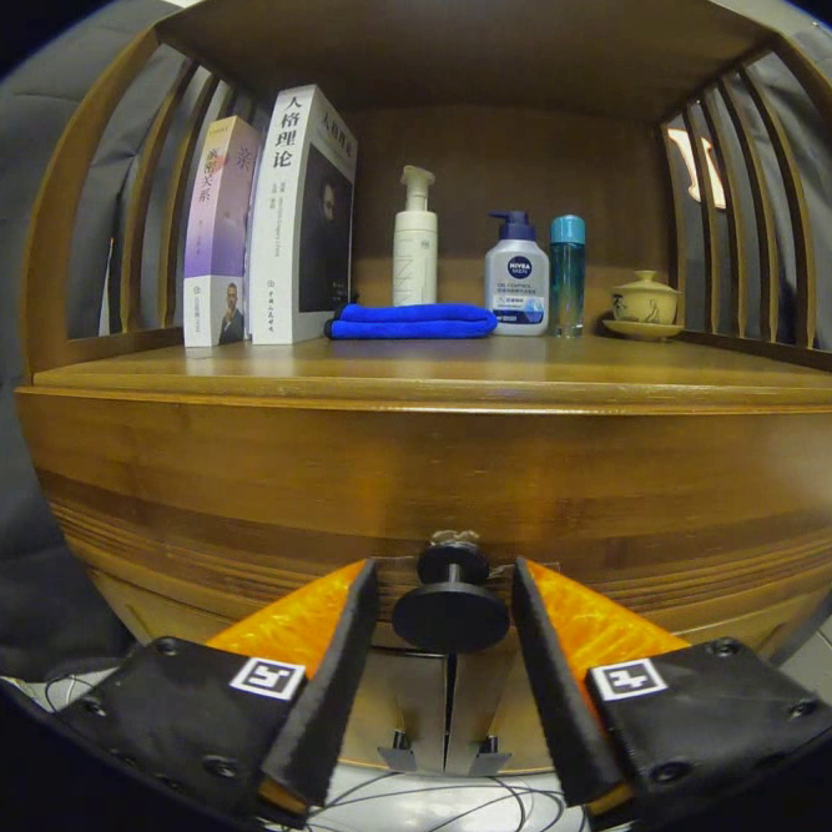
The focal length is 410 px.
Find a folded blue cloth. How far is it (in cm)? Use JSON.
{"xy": [412, 321], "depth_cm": 32.0}
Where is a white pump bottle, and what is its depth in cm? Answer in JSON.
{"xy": [416, 245], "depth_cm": 35.6}
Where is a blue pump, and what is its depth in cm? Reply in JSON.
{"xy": [518, 278], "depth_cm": 35.7}
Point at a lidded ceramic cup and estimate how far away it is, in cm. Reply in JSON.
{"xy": [645, 303], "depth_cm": 36.8}
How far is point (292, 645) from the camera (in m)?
0.08
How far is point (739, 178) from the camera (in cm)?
26.7
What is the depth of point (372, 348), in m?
0.24
